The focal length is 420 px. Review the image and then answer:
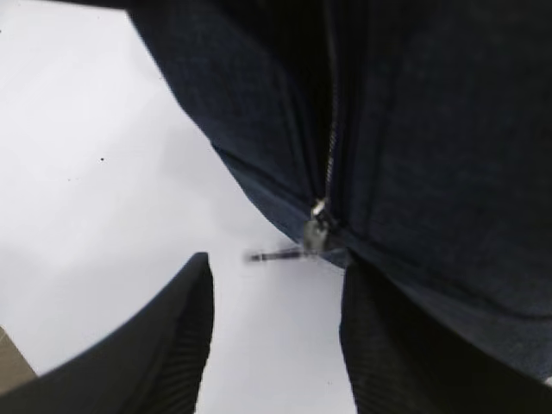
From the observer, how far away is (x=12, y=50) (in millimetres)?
347

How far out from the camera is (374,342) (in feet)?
0.28

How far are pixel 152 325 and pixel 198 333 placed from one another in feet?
0.08

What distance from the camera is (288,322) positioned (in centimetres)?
19.9

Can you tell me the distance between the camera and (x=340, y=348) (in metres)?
0.19

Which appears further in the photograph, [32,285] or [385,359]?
[32,285]

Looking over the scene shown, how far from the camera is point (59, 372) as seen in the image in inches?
2.59

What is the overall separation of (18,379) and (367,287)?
0.22 m

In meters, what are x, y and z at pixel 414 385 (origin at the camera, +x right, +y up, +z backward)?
(0.020, -0.029, -0.064)

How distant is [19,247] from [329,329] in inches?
7.98

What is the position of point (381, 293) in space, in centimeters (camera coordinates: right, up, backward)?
(2.3, -2.2, -9.2)

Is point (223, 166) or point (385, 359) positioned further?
point (223, 166)

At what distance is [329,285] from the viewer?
0.20m

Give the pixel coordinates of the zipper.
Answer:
[330, 162]

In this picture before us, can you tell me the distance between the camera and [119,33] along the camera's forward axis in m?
0.31

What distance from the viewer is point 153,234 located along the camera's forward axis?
0.792ft

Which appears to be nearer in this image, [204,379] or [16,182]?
[204,379]

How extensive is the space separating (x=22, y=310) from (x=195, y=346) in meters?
0.20
